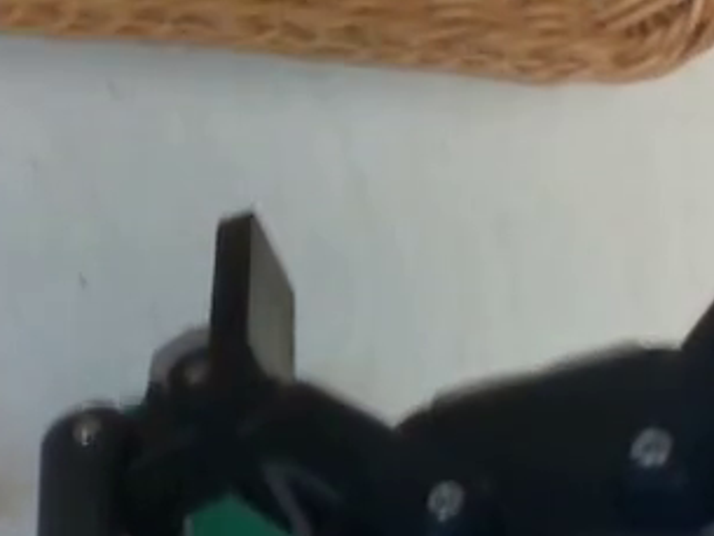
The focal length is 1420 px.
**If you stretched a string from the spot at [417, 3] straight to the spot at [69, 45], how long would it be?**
0.112 m

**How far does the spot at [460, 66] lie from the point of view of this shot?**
0.369 m

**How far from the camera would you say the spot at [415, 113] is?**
0.445 m

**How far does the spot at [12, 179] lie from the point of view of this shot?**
0.447 m

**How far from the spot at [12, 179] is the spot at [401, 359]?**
0.147 m

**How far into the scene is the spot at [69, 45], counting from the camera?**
0.423 m

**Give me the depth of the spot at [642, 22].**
0.374 m

